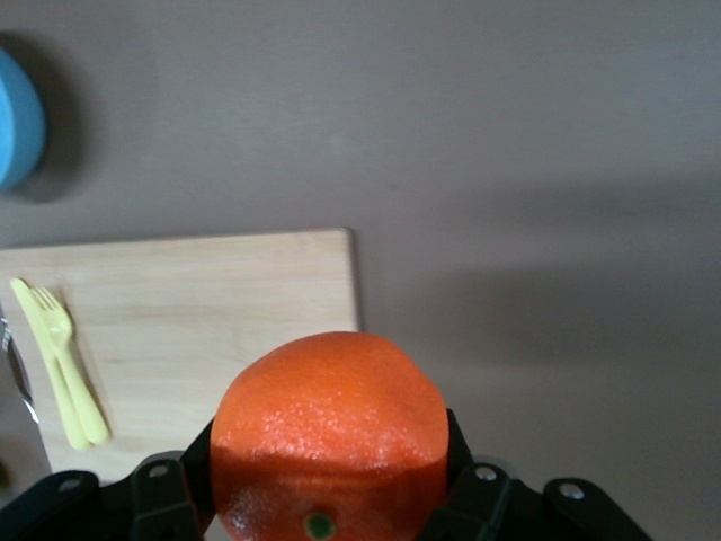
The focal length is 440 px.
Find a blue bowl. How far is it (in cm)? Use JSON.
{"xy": [20, 109], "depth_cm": 31.4}
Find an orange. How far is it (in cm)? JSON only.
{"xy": [329, 436], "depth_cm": 11.3}
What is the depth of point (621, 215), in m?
0.31
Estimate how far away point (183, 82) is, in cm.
33.4
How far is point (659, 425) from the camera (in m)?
0.34
